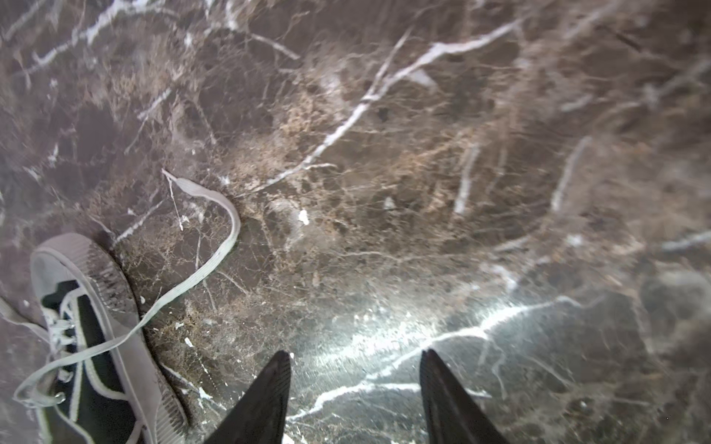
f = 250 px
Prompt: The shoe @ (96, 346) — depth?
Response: 0.230 m.

